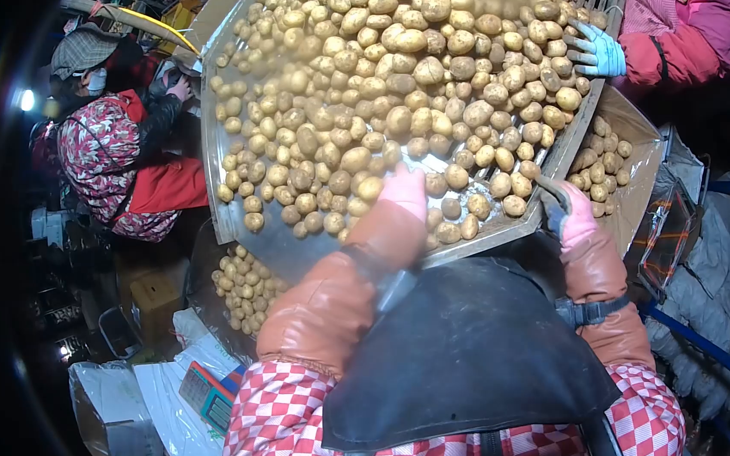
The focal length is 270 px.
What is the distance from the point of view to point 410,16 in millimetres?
355

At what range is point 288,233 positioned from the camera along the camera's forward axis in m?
0.638

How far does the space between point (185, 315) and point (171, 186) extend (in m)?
0.666

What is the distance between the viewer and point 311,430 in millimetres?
159

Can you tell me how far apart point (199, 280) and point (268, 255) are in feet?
1.121

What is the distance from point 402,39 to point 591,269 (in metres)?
0.474

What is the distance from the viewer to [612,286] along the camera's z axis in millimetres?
240

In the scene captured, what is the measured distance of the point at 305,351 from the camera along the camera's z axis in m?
0.260

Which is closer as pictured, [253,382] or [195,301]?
[253,382]

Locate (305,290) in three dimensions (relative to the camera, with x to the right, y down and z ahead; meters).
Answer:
(-0.077, 0.079, 0.323)

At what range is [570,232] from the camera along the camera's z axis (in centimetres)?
30.1

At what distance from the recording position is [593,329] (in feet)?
0.822

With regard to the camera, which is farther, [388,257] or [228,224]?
[228,224]

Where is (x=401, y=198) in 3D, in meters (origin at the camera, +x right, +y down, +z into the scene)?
(0.057, -0.046, 0.408)

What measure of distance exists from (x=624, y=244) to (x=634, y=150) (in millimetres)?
324

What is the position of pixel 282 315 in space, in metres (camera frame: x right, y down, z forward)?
(-0.099, 0.102, 0.289)

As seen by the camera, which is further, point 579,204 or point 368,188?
point 368,188

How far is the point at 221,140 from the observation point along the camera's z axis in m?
0.667

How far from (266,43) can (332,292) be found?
62.1 cm

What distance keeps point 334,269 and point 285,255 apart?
14.19 inches

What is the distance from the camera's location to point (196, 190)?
37.46 inches

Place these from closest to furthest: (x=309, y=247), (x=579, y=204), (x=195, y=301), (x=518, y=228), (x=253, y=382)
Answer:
(x=253, y=382), (x=579, y=204), (x=518, y=228), (x=309, y=247), (x=195, y=301)

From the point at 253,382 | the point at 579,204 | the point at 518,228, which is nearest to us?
the point at 253,382
